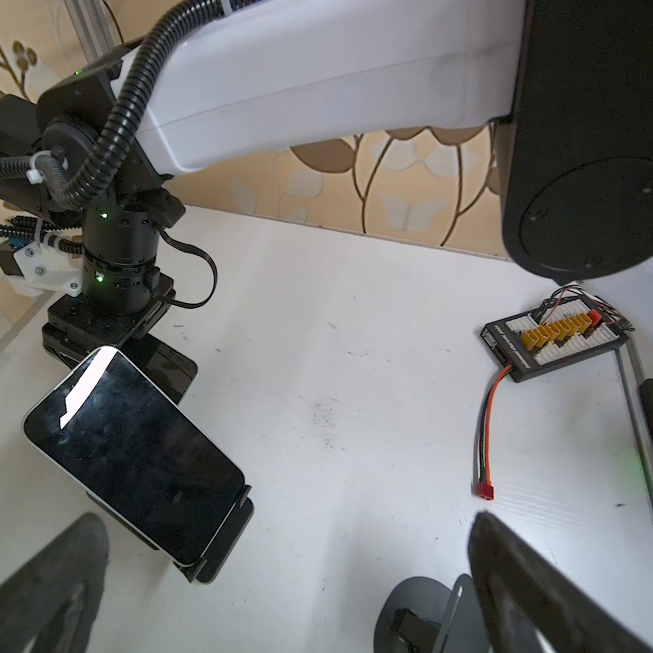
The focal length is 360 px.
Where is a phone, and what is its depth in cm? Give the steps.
Location: (106, 425)
Endpoints: (60, 382), (219, 528)
Size in the image = sqrt((219 - 60)^2 + (528 - 382)^2) = 216 px
Physical size: about 14.5 cm
Distance = focal length * physical size / size in the image = 360 * 14.5 / 216 = 24.2 cm
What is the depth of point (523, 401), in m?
0.379
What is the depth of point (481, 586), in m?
0.088
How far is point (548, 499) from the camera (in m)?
0.323
